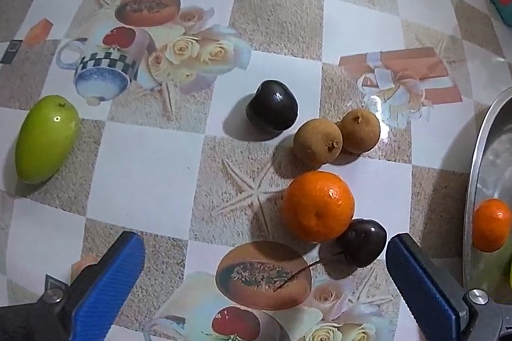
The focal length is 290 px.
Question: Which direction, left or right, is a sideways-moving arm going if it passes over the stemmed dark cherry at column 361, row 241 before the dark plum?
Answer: Left.

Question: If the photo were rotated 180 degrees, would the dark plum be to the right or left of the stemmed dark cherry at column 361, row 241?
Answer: Right.

